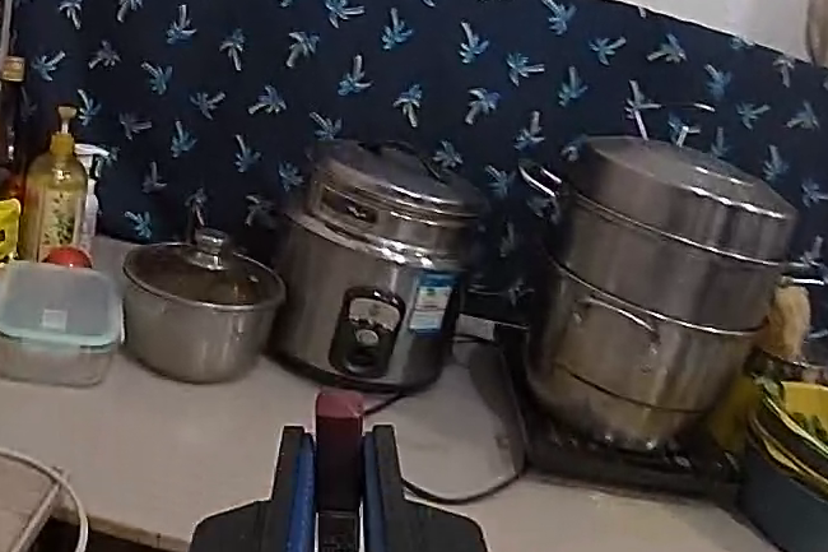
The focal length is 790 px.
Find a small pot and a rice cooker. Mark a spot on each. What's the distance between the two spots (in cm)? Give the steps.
Small pot: at (196, 305), depth ≈ 83.5 cm
Rice cooker: at (381, 230), depth ≈ 87.3 cm
Difference in the image plane ≈ 21.6 cm
Depth difference = 87.3 − 83.5 = 3.8 cm
Total distance = √(difference in the image plane² + depth difference²) = √(21.6² + 3.8²) = 21.9 cm
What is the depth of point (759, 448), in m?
0.795
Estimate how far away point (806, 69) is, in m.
1.038
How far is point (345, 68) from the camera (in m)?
1.089
